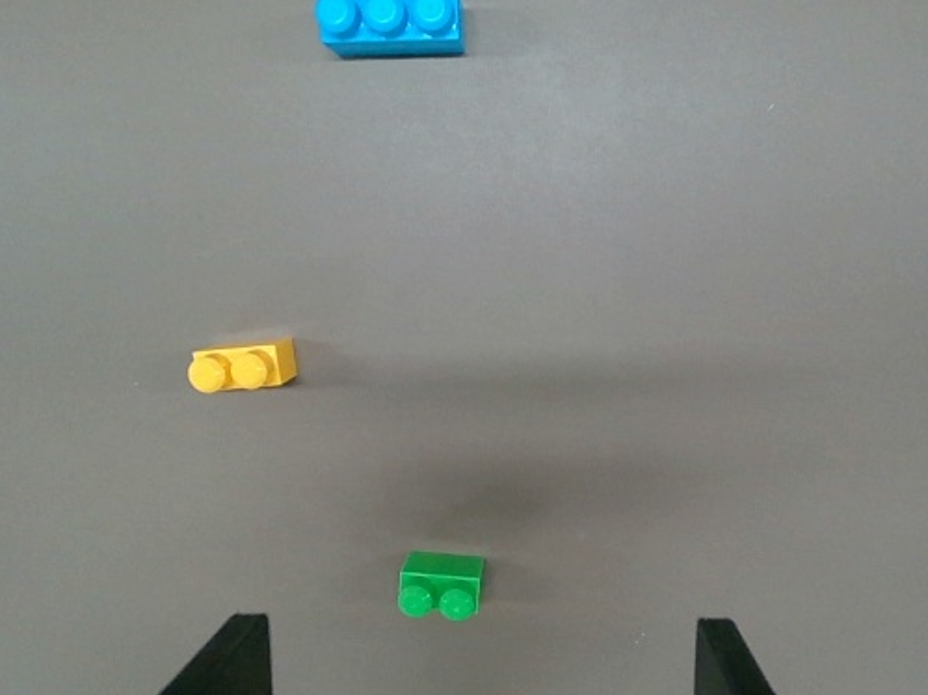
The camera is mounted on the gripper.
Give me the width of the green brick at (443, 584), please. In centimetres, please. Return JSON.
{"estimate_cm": 6.5}
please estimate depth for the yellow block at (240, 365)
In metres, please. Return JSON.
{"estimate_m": 0.517}
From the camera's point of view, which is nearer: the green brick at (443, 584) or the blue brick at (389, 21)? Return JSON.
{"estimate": "blue brick"}
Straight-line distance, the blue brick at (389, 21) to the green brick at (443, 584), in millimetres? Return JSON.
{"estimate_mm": 408}
